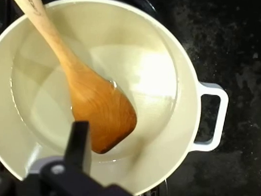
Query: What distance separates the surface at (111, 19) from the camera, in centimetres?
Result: I'd estimate 43.0 centimetres.
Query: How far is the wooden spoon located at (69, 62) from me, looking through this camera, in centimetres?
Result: Roughly 40.0 centimetres from the viewpoint.
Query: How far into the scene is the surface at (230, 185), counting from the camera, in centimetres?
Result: I'd say 58.4 centimetres.
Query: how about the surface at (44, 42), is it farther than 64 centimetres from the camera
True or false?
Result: false
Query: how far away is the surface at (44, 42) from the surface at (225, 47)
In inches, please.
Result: Just about 9.6 inches.
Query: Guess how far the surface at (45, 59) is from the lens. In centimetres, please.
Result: It's roughly 46.0 centimetres from the lens.
